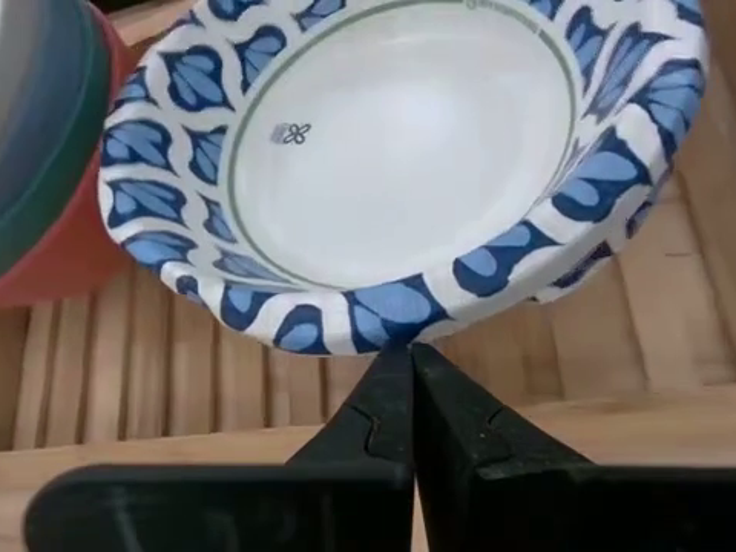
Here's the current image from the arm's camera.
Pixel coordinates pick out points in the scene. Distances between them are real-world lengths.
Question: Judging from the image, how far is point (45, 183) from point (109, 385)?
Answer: 12.7 centimeters

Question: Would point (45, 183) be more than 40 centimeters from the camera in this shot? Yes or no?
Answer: no

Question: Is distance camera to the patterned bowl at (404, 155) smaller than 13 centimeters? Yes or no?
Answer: no

